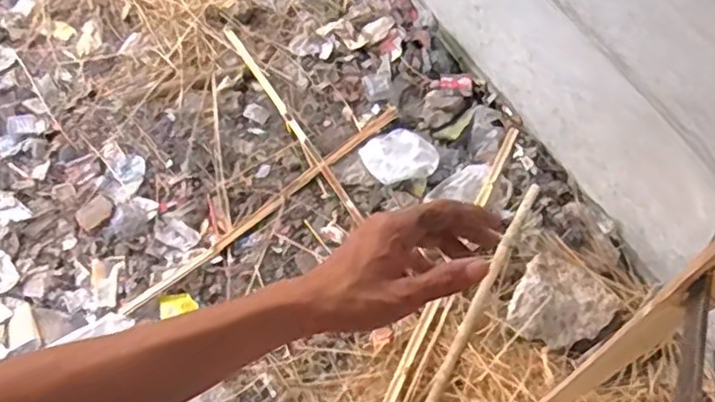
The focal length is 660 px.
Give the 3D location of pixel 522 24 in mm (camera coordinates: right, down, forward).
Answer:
(398, -426, 1631)

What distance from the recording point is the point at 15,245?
163.4 centimetres

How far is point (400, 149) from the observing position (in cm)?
176.3

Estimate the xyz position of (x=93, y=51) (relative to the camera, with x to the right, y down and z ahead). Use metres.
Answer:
(-0.759, -0.428, 1.874)

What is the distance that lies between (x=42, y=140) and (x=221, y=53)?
54.2cm

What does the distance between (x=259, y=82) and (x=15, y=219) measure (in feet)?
2.44

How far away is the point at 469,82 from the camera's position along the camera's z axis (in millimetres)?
1867

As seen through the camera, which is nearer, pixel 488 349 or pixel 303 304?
pixel 303 304

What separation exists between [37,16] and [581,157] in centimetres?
156.8

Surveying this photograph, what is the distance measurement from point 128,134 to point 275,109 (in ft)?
1.34

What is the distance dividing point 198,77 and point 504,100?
2.773ft

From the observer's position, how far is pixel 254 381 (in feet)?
4.92

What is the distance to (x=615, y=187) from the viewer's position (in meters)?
1.54

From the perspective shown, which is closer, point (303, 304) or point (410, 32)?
point (303, 304)

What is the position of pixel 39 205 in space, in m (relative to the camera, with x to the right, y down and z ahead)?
(-0.827, 0.013, 1.669)

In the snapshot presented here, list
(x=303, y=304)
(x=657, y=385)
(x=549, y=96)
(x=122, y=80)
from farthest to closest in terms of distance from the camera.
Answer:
(x=122, y=80) → (x=549, y=96) → (x=657, y=385) → (x=303, y=304)

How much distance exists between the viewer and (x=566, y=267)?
5.091ft

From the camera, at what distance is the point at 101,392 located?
41.9 cm

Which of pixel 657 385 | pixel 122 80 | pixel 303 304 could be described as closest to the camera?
pixel 303 304

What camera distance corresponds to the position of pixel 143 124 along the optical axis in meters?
1.78

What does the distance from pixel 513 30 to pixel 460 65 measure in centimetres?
27.1

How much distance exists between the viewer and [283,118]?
1822 millimetres

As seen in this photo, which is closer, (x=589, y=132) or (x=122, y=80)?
(x=589, y=132)
